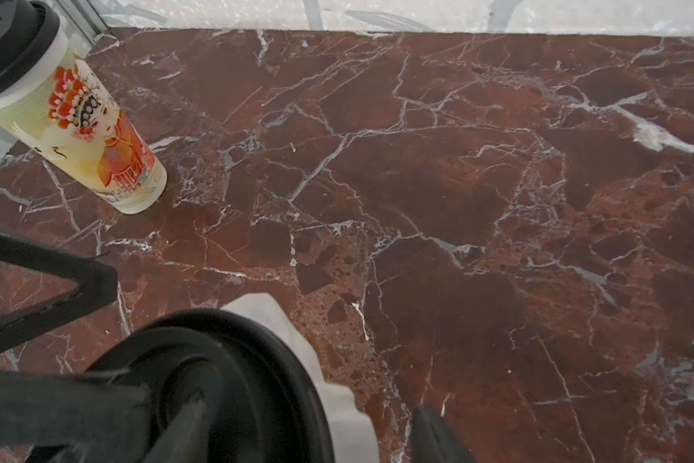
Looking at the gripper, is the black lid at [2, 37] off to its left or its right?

left

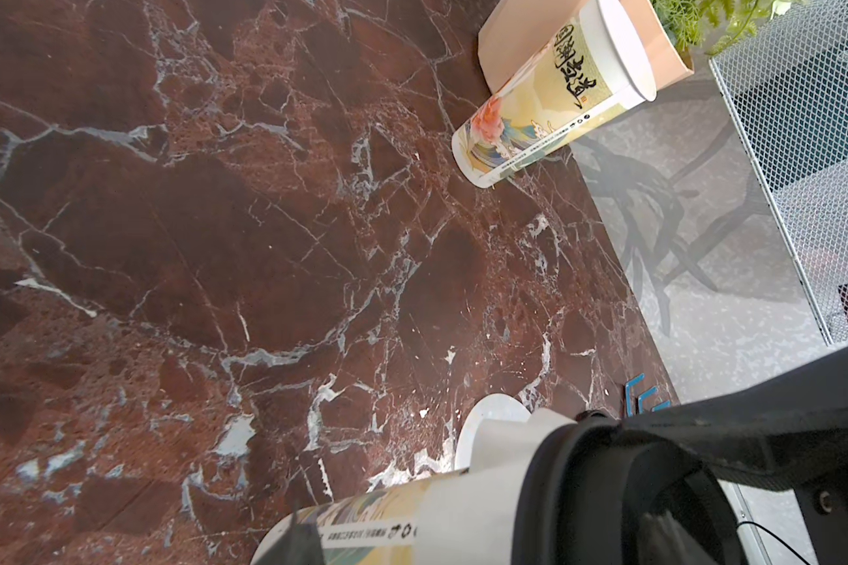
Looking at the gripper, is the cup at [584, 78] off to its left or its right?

right

